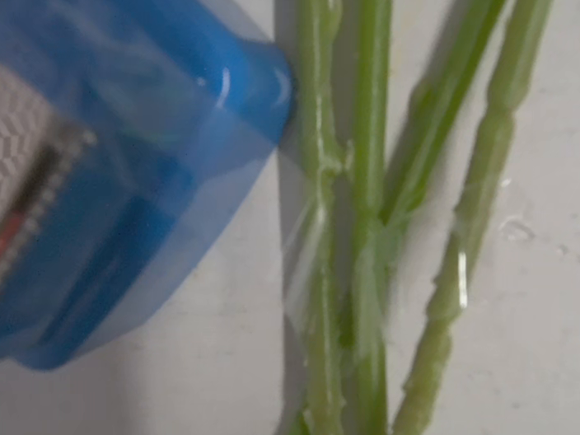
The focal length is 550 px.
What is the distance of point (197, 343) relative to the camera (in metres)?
0.091

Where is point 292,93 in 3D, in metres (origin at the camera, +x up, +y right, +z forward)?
(0.016, 0.000, 0.076)

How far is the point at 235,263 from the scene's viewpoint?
0.283 feet

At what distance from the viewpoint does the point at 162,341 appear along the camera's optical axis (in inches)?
3.62

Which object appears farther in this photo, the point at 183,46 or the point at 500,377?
the point at 500,377

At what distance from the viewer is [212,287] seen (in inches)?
3.48

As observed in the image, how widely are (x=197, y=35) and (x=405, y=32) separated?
0.101 ft

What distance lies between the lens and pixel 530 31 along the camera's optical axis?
7.5cm

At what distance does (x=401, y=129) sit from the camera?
79mm

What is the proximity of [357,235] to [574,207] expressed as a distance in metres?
0.030

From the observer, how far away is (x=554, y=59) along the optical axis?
0.076 metres

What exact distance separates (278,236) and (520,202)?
0.034 m

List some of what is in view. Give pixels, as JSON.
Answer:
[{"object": "clear strip", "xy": [325, 240]}]

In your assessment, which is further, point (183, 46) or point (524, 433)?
point (524, 433)

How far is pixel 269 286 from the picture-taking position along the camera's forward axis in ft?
0.283

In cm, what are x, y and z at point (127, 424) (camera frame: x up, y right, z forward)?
(-3.4, -2.9, 9.6)
